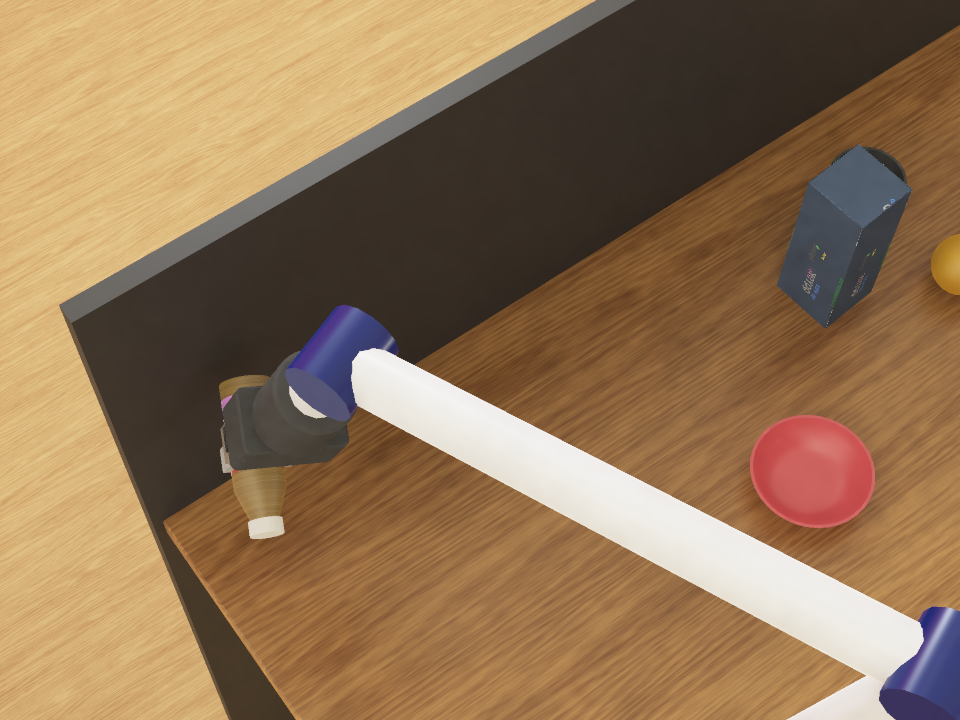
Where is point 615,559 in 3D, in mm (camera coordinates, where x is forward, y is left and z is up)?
(1621, -131, -193)

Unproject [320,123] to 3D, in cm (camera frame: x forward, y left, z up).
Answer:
(290.2, 27.7, 41.0)

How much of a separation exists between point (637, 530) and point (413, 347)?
638mm

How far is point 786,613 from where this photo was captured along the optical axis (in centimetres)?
104.9

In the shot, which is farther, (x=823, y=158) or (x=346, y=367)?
(x=823, y=158)

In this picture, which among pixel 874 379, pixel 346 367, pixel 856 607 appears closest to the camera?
pixel 856 607

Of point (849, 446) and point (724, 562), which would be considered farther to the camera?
point (849, 446)

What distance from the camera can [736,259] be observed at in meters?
1.79

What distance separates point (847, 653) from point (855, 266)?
0.70m

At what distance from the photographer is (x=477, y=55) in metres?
2.98

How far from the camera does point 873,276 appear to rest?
5.690 ft

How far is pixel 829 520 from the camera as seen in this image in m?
1.63

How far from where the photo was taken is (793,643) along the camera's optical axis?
1581 millimetres

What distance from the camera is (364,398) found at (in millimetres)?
1185

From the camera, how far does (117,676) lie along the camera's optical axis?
2414 millimetres

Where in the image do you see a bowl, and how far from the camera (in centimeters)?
[812,471], 166.5 centimeters

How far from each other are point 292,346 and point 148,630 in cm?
104.7

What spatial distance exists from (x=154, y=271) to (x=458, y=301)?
43.3cm
